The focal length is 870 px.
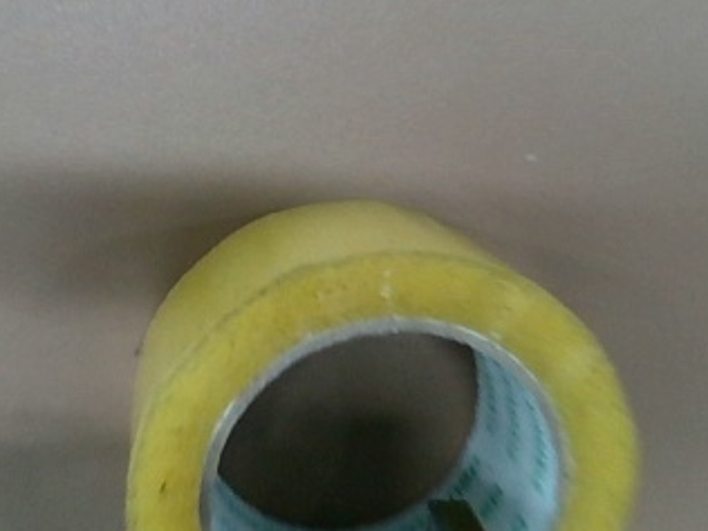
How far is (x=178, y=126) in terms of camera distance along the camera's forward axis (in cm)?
19.9

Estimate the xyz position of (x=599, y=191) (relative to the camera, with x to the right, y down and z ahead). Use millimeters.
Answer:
(61, -19, 228)

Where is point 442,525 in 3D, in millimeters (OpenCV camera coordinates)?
(14, 41, 146)

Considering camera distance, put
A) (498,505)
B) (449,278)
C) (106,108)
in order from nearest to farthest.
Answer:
1. (449,278)
2. (106,108)
3. (498,505)

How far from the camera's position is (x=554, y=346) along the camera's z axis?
0.177 metres

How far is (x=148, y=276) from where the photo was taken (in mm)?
207

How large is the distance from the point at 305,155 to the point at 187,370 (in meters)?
0.068

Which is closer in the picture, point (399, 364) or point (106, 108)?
point (106, 108)

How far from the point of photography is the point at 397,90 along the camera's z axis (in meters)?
0.209

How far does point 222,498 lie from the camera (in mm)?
217

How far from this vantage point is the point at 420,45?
0.207 metres

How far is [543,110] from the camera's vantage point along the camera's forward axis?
0.717 ft

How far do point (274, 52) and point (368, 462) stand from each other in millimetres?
108

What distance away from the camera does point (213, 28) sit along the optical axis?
0.195 m

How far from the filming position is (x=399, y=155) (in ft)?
0.700

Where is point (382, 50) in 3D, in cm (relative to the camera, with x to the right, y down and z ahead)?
(0.6, -5.1, 20.5)

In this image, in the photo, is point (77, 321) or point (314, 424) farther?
point (314, 424)

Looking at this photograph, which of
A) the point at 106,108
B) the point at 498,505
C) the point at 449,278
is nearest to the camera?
the point at 449,278

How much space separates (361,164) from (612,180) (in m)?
0.064

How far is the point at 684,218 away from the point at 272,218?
4.22 inches

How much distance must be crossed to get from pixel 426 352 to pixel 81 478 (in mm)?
93

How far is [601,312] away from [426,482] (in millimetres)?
63
